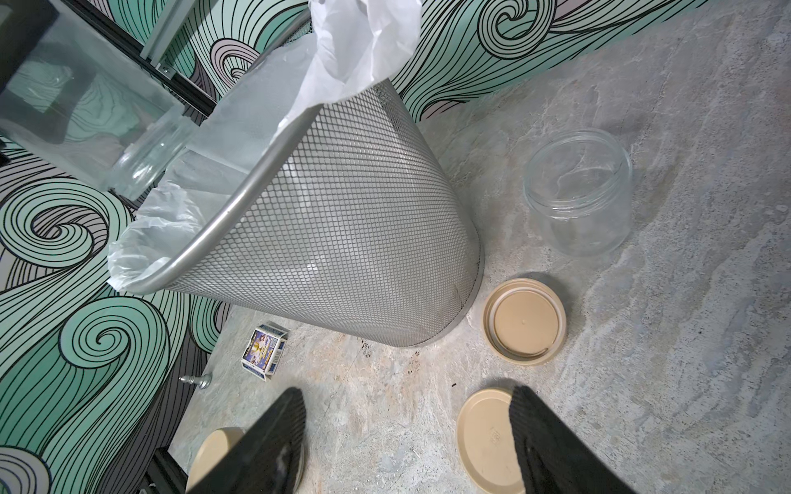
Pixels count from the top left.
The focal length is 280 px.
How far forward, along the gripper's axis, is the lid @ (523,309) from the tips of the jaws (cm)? 17.9 cm
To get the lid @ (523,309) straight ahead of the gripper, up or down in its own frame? Down
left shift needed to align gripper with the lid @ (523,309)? No
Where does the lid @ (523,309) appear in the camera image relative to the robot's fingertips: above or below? Above
